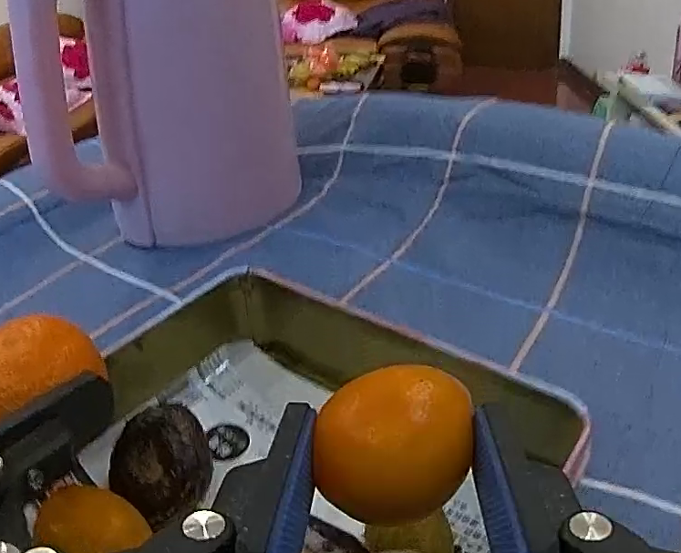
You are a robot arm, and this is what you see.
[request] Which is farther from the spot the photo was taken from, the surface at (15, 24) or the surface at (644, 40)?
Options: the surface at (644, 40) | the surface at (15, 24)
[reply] the surface at (644, 40)
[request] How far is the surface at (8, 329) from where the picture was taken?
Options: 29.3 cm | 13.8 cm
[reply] 13.8 cm
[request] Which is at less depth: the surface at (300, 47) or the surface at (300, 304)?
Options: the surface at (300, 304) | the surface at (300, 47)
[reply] the surface at (300, 304)
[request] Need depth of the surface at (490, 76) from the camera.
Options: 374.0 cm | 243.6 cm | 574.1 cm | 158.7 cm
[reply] 374.0 cm
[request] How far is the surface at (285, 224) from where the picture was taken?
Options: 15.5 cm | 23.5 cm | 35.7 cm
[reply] 35.7 cm
